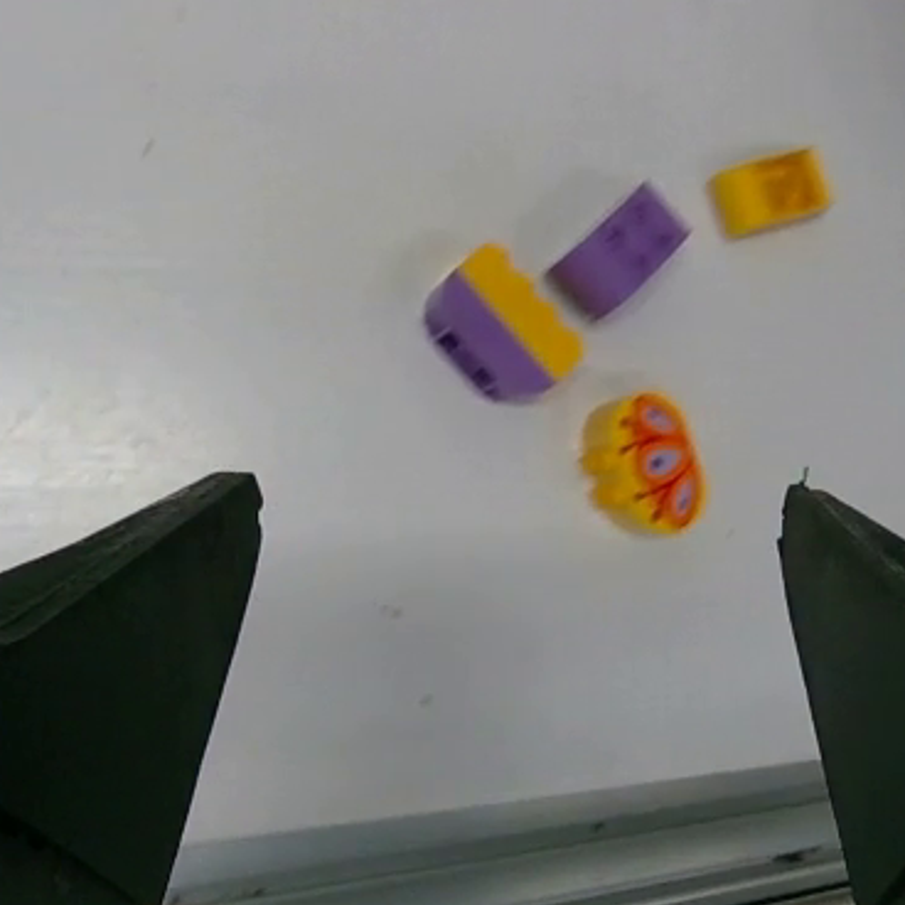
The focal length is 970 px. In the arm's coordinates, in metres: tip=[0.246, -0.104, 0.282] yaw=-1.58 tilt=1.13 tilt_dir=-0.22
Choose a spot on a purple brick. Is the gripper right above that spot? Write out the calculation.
Purple brick: pixel (643, 232)
Spot straight below the gripper: (278, 554)
Gap right in the picture ≈ 0.139 m
Gap up in the picture ≈ 0.140 m
Picture right, in the arm's axes = (cos(yaw), sin(yaw)) = (cos(-1.58), sin(-1.58)) = (-0.009, -1.000)
Picture up, in the arm's axes = (-sin(yaw), cos(yaw)) = (1.000, -0.009)
Move = gap right × picture right + gap up × picture up = 0.139 × (-0.009, -1.000) + 0.140 × (1.000, -0.009) = (0.139, -0.140) m
Target = tip + move = (0.246, -0.104) + (0.139, -0.140) = (0.385, -0.244) m
Length of the move = √(0.139² + (-0.140)²) = 0.197 m
Lined up (within 0.02 m)? 0.197 ≥ 0.02, so no
